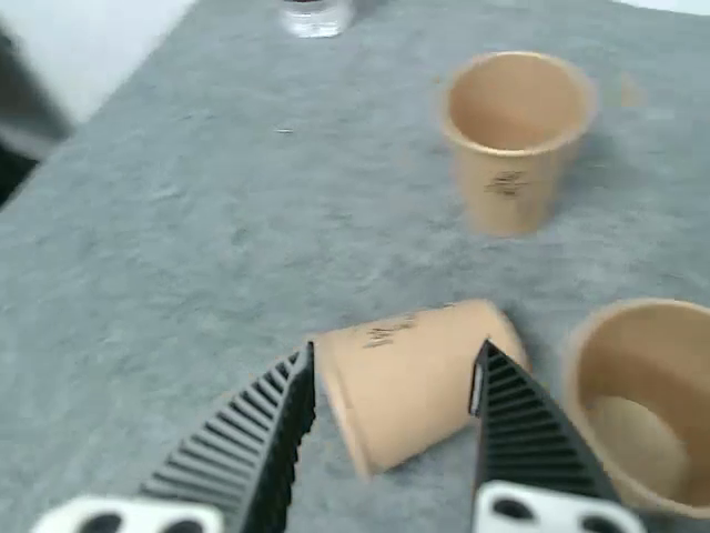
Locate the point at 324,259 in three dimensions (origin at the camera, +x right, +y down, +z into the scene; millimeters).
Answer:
(-14, -2, 325)

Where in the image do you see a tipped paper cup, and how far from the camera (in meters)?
(413, 376), 0.214 meters

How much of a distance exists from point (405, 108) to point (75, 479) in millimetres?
321

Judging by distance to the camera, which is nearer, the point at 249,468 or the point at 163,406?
the point at 249,468

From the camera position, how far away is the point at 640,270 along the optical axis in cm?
29.1

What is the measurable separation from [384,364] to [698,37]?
35.7cm

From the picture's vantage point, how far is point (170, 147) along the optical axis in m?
0.399

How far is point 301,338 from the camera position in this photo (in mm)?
303

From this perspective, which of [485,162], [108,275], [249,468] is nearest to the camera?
[249,468]

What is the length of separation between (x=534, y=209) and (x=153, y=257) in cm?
25.0

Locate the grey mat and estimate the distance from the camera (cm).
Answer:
(168, 222), 36.3 cm

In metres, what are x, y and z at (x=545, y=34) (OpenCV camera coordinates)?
(0.157, -0.179, 0.398)

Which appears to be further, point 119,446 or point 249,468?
point 119,446

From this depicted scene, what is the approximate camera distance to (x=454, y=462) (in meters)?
0.254

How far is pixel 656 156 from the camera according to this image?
12.74 inches

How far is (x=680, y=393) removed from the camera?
23.3cm

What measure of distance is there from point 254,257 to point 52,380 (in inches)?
5.78

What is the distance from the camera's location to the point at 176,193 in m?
0.375

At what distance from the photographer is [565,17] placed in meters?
0.402
